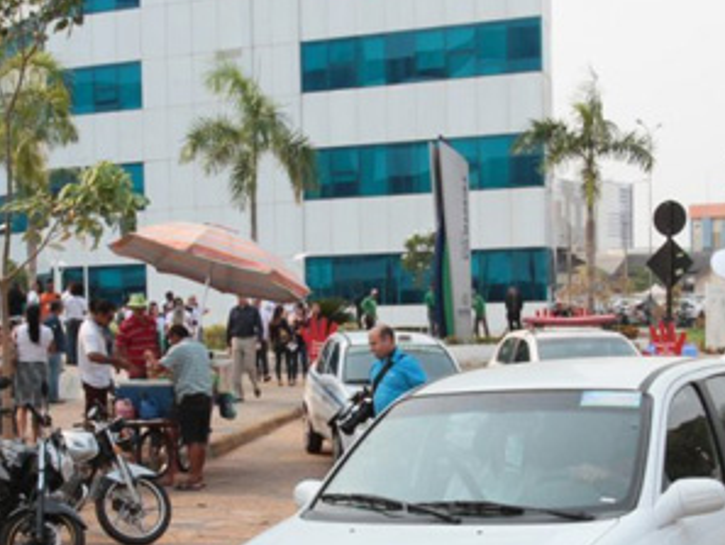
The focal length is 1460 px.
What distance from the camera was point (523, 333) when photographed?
17.9 meters

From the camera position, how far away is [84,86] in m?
56.3

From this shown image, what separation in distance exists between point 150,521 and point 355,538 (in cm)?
623

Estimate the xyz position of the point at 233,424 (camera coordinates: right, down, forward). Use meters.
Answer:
(-1.86, 2.19, 21.16)

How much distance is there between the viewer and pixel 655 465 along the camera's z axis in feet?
20.0

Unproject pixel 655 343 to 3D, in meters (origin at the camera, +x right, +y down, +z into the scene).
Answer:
(4.43, 1.07, 21.97)

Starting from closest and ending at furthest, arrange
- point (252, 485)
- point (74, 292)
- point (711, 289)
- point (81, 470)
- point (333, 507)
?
1. point (333, 507)
2. point (81, 470)
3. point (252, 485)
4. point (74, 292)
5. point (711, 289)

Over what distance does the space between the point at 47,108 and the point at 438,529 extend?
92.1 ft

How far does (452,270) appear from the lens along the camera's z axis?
798 inches

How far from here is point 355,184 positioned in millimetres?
52144

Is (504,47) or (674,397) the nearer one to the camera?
(674,397)

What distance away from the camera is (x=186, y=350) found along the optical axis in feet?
49.5

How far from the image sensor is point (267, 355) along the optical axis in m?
31.9

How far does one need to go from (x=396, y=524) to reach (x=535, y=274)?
1749 inches

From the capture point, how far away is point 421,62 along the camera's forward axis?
5076 centimetres

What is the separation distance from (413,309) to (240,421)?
29.8 meters

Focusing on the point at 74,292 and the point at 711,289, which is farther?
the point at 711,289

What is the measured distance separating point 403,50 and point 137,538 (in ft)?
134

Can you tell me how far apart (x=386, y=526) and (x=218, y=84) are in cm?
3957

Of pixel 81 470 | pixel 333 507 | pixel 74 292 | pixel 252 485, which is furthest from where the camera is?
pixel 74 292

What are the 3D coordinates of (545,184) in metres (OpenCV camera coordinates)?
(6.20, -2.96, 49.36)

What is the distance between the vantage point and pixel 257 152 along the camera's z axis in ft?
146

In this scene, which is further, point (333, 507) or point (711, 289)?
point (711, 289)
